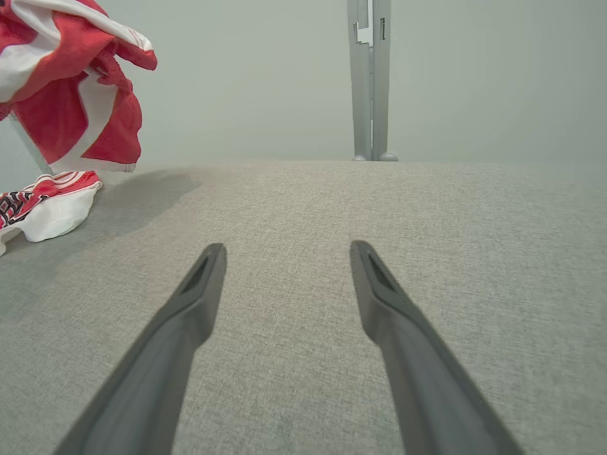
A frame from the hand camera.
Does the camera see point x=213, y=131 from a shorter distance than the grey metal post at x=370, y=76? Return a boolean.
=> False
